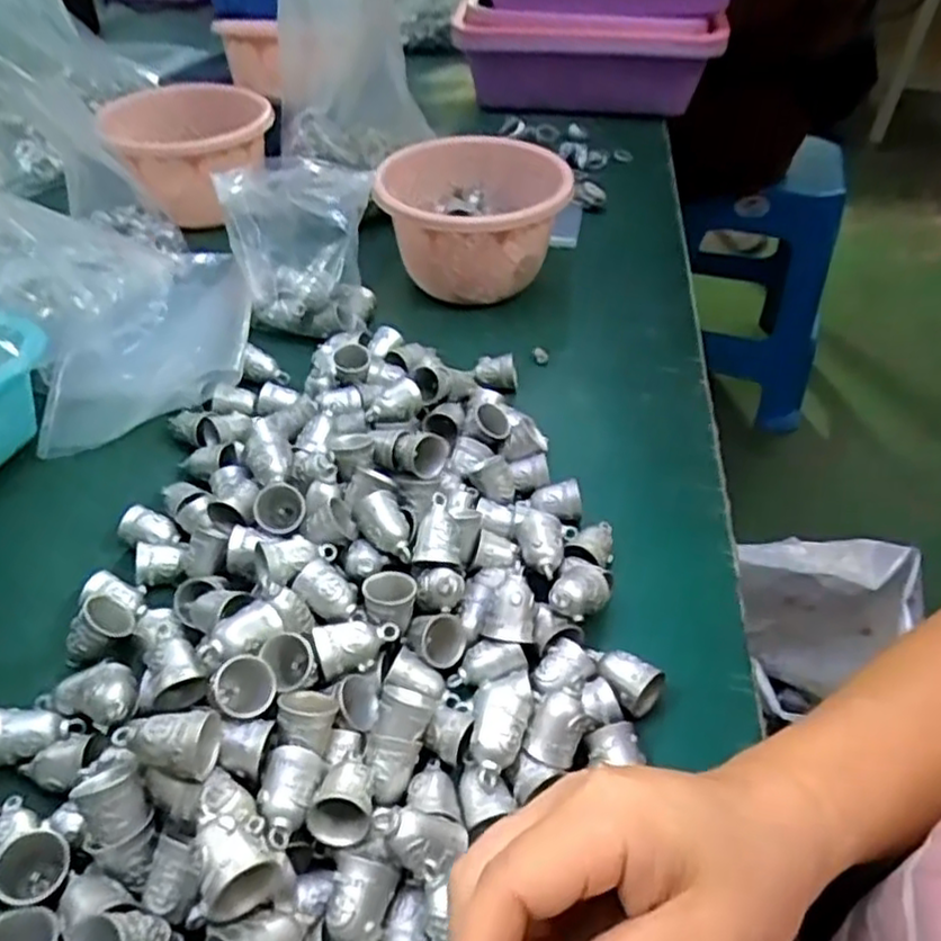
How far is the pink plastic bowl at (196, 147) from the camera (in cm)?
71.2
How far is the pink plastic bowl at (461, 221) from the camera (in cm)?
59.5
